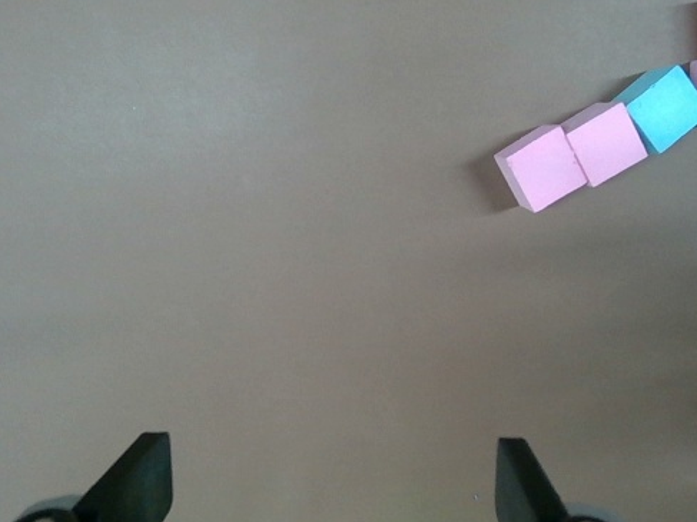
The lilac-pink block at x=541, y=170 is how far from the camera? (Unit: mm)
Answer: 539 mm
Find the true width of the light blue foam cube. (Unit: mm)
Answer: 64 mm
